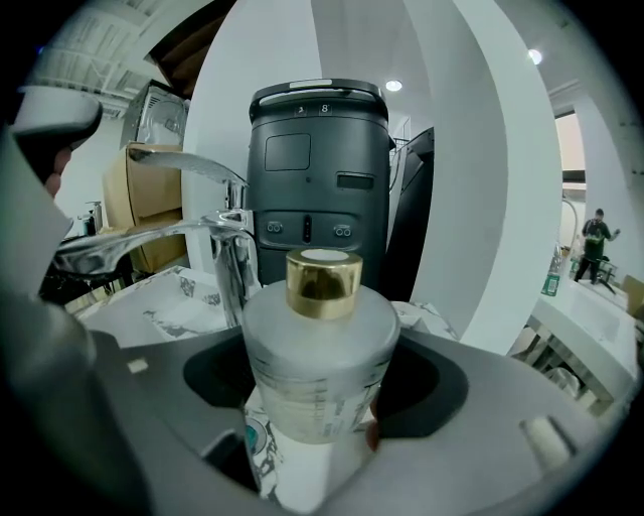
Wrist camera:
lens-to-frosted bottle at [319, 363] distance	44 millimeters.
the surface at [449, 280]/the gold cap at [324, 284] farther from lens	The surface at [449, 280].
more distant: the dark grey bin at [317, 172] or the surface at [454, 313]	The dark grey bin at [317, 172].
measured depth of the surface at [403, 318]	159 millimeters.
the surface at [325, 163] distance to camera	424 millimeters.
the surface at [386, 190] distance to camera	471 millimeters.
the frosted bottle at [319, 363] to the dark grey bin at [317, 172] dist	482 millimeters.
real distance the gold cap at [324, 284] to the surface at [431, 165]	733 millimeters.
